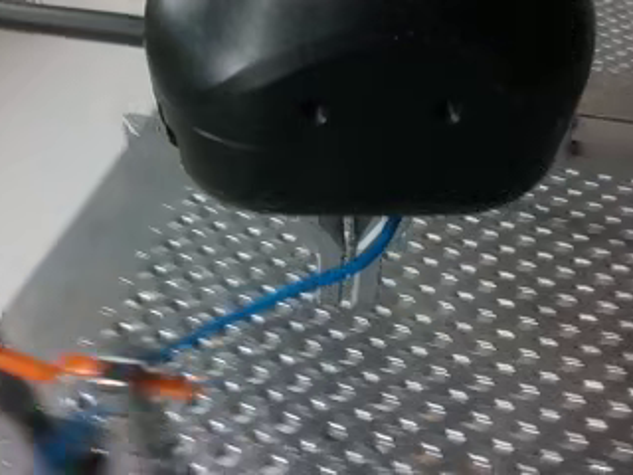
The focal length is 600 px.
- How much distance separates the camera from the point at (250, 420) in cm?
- 25.6 cm
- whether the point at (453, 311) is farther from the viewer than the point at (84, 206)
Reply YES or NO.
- NO
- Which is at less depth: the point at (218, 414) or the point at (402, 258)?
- the point at (218, 414)
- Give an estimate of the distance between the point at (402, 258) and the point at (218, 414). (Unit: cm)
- 13.1 cm
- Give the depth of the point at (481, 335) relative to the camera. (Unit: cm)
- 29.2 cm
